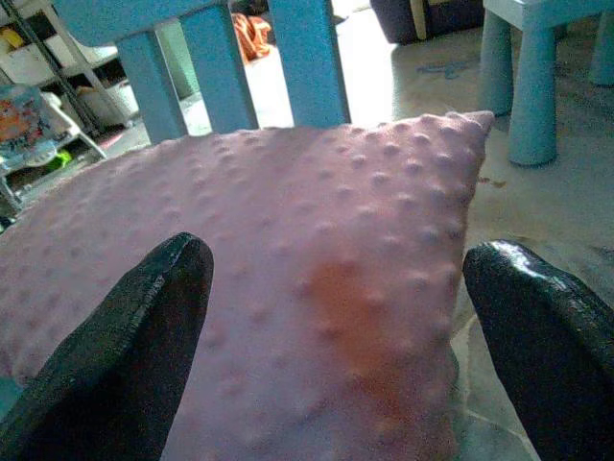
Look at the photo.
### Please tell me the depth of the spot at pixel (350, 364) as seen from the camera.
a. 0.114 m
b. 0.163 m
b

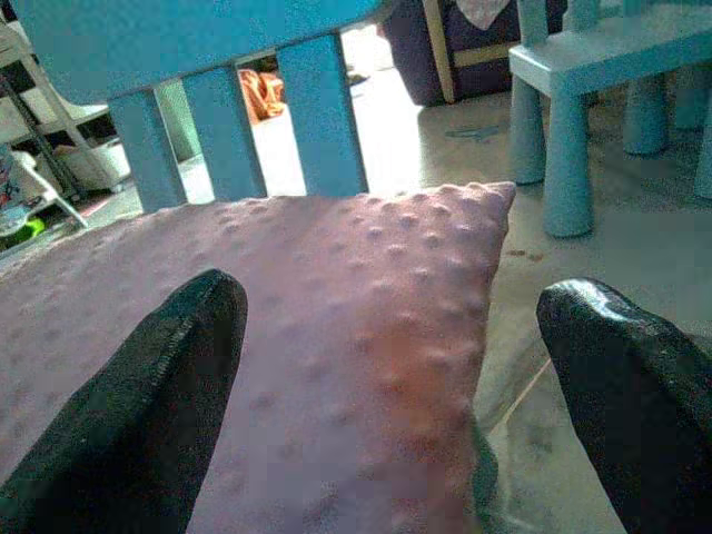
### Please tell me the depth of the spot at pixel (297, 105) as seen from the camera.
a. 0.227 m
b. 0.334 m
b

